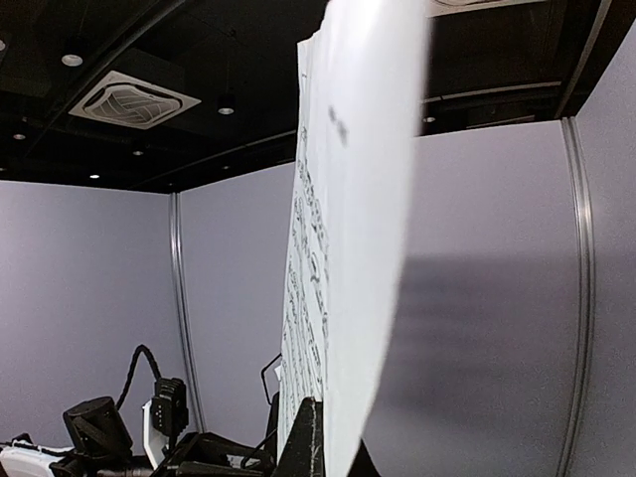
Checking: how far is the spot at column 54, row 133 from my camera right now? The camera is 292.7 centimetres from the spot at column 54, row 133.
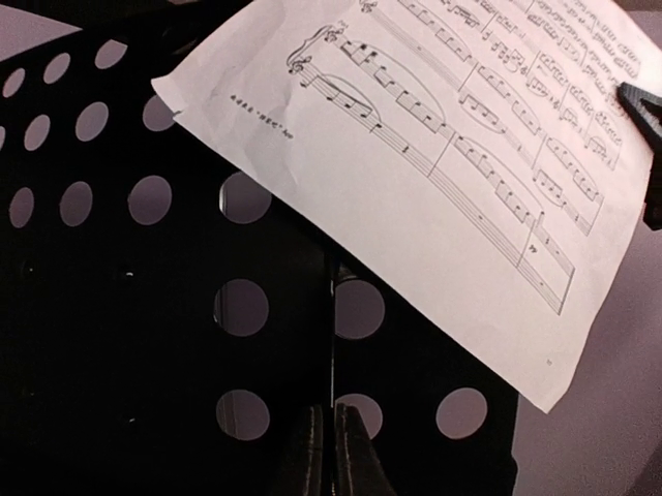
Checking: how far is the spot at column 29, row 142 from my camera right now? The camera is 14.0 centimetres from the spot at column 29, row 142.
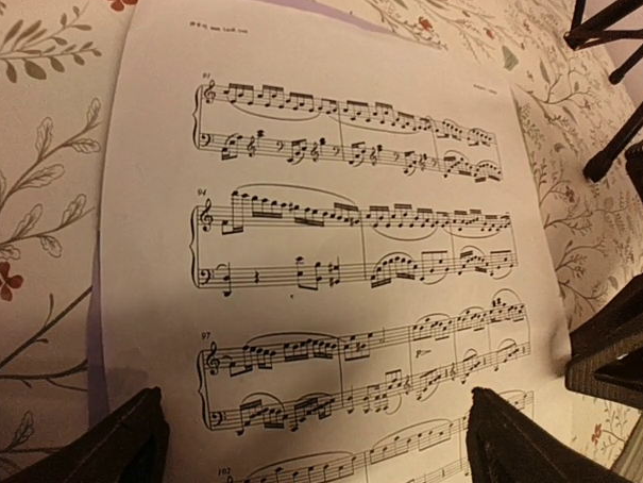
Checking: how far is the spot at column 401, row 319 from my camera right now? The camera is 13.7 centimetres from the spot at column 401, row 319.
